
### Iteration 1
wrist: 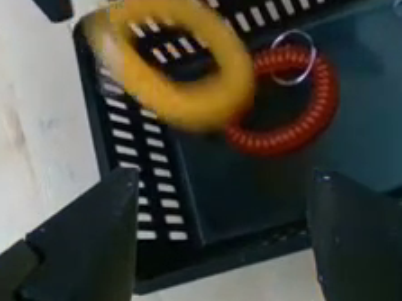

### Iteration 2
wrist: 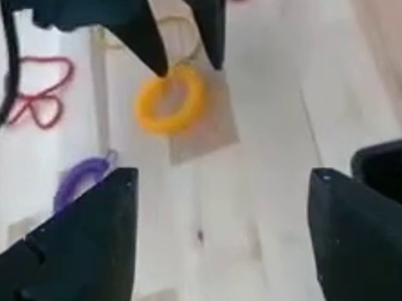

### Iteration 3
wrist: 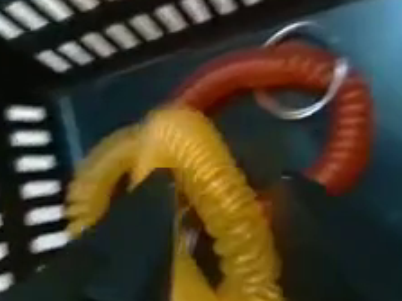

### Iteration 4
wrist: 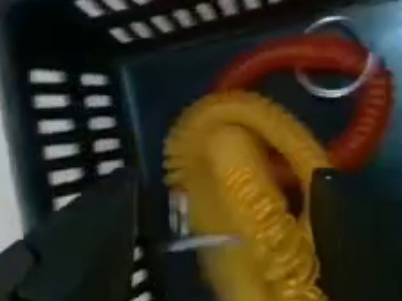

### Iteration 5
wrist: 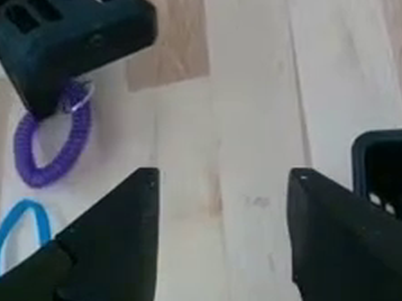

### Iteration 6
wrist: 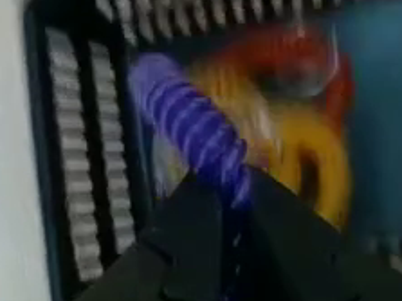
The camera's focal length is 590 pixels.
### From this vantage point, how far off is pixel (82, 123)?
7.6 inches

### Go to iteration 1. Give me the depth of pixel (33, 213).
11.4 inches

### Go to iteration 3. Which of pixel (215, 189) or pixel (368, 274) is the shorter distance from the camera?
pixel (368, 274)

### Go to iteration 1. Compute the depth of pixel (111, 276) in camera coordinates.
3.2 inches

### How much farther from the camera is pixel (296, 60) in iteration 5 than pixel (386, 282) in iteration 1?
8.2 inches

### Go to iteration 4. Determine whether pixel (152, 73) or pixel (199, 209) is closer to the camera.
pixel (199, 209)

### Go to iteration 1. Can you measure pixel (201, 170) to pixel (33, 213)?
3.5 inches

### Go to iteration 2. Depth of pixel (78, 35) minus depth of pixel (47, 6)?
8.0 inches

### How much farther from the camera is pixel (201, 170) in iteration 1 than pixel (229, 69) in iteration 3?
4.6 inches

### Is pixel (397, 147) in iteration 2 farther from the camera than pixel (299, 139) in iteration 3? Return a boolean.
true

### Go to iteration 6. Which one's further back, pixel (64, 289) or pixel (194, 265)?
pixel (64, 289)

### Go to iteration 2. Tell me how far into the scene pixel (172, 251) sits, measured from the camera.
13.5 inches

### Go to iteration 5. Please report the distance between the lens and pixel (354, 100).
10.7 inches

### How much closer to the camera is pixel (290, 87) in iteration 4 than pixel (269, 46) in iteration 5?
4.4 inches

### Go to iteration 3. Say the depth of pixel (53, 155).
6.3 inches

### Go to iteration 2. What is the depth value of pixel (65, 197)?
15.6 inches

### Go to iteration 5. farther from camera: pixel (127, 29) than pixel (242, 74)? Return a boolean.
false

